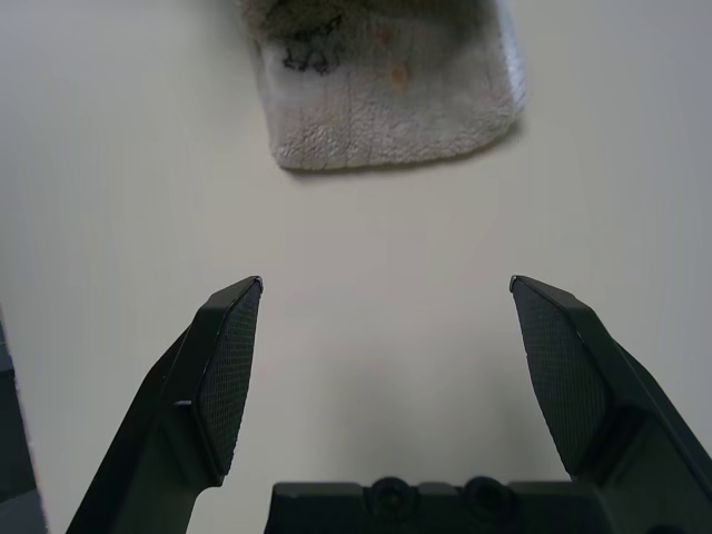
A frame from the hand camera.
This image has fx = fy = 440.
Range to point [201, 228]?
266 millimetres

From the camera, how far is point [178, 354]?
90 millimetres

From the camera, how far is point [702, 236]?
246 millimetres

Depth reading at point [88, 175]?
270 millimetres

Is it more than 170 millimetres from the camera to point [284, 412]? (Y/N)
Y

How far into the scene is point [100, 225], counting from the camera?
266 millimetres

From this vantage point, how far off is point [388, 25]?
266 millimetres

